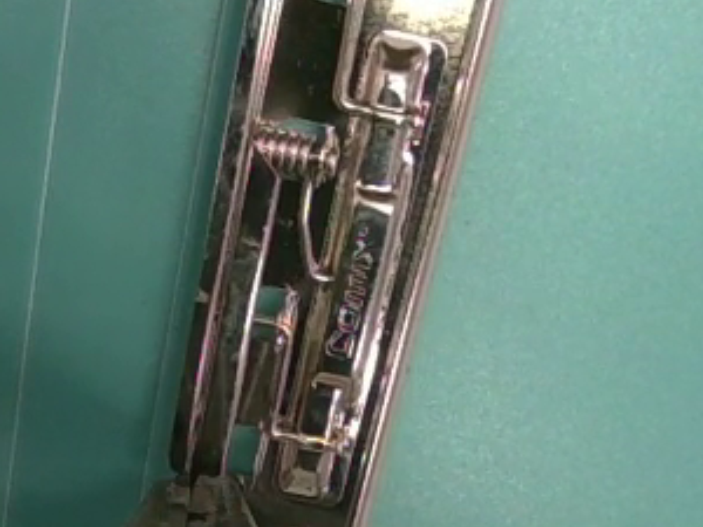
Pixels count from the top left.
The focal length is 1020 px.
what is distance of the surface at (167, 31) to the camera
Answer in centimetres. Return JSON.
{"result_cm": 14}
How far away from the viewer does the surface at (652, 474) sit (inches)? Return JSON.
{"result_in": 7}
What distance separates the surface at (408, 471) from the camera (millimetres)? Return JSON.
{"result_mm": 158}
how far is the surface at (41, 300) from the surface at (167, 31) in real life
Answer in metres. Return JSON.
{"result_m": 0.04}
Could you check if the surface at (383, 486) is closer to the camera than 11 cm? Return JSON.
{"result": false}
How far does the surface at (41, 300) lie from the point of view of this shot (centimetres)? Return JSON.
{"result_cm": 14}
